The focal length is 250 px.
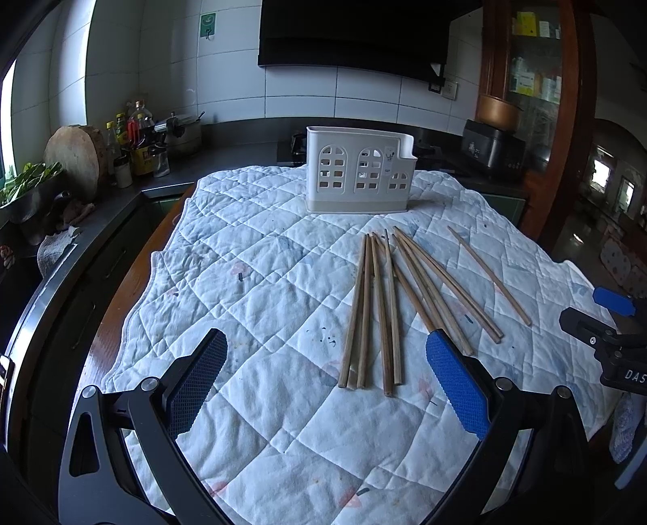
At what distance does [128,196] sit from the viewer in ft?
1.837

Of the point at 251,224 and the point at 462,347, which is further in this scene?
the point at 251,224

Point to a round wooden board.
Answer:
(73,158)

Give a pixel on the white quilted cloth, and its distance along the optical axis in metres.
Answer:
(259,283), 0.279 metres

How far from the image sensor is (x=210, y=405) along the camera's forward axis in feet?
0.526

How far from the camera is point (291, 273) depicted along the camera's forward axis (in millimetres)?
296

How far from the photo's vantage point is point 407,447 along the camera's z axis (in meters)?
0.141

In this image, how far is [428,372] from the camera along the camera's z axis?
0.636 ft

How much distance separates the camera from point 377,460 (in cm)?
13.4

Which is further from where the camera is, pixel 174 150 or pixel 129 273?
pixel 174 150

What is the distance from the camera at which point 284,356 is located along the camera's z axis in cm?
20.6

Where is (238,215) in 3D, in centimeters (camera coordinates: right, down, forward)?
(-15.2, -8.0, 41.0)

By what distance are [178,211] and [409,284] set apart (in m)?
0.451

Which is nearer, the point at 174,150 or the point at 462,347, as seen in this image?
the point at 462,347

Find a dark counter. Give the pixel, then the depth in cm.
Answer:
(121, 194), 57.5 cm

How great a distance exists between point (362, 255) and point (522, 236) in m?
0.394

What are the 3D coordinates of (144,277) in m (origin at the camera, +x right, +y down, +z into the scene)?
(-0.255, 0.023, 0.283)

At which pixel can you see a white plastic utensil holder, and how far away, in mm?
(358, 176), 391 mm

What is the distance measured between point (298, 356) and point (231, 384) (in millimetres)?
64

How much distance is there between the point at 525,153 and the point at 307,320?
4.315ft

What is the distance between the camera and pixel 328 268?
0.305 m
